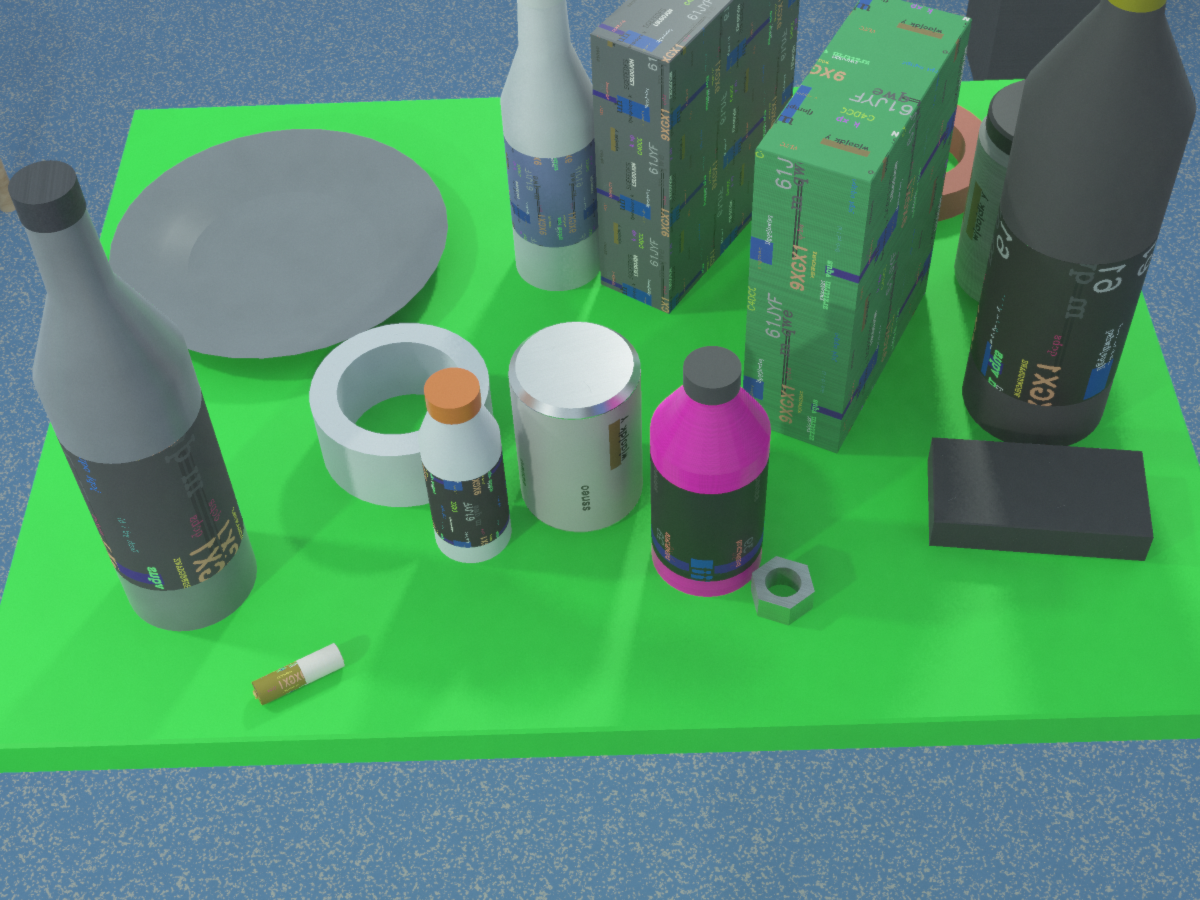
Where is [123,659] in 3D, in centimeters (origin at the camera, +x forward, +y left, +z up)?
(91.8, 27.0, -11.9)

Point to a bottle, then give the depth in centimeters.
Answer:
[131, 419], 79.5 centimeters

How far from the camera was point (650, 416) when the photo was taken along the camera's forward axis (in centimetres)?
102.4

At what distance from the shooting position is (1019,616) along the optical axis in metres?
0.918

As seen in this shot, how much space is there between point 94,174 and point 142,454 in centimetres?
183.9

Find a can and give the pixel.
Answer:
[578,425]

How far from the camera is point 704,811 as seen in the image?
1781 millimetres

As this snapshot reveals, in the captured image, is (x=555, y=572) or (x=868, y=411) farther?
(x=868, y=411)

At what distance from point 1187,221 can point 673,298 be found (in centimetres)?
154.2

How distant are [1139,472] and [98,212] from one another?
1.886m

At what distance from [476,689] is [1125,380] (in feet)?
1.506

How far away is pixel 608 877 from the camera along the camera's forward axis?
5.689ft

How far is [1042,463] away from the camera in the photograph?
0.959 m

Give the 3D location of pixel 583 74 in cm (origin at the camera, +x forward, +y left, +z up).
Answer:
(99.7, 1.0, 23.1)

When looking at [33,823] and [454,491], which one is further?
[33,823]

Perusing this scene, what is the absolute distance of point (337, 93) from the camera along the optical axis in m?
2.627

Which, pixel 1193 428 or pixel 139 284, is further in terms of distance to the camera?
pixel 1193 428

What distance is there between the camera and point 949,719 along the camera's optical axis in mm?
878

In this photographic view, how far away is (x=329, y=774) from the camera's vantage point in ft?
5.987
